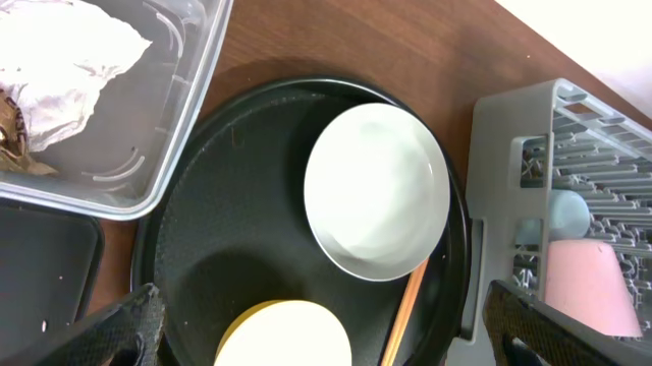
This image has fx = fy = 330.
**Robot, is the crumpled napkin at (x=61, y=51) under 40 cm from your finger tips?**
Yep.

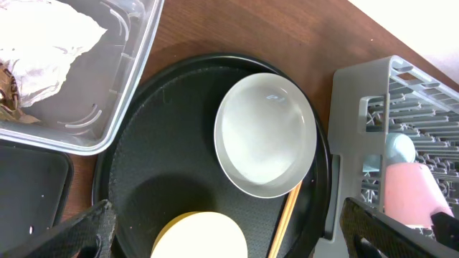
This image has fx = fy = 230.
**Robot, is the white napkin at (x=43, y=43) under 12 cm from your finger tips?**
Nope.

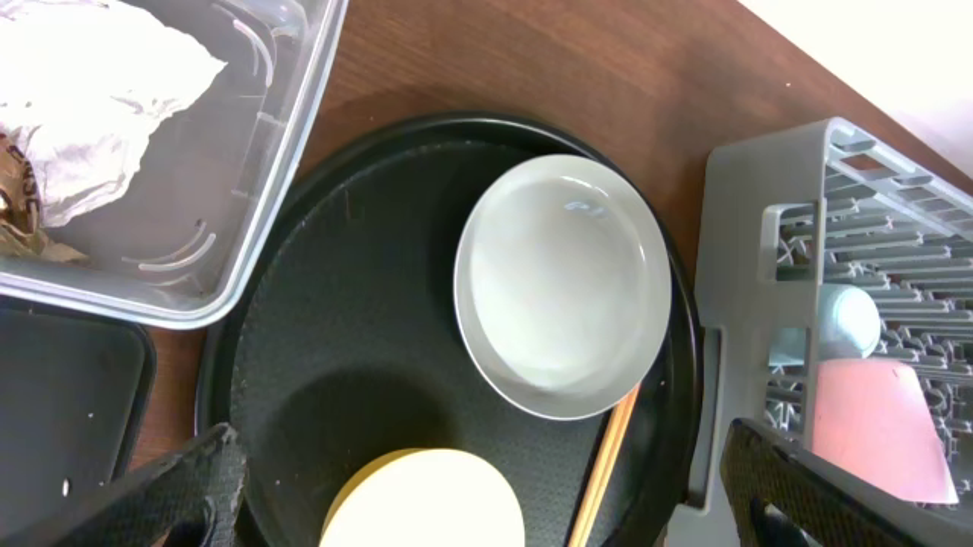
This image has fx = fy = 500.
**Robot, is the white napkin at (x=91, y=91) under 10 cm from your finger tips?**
Nope.

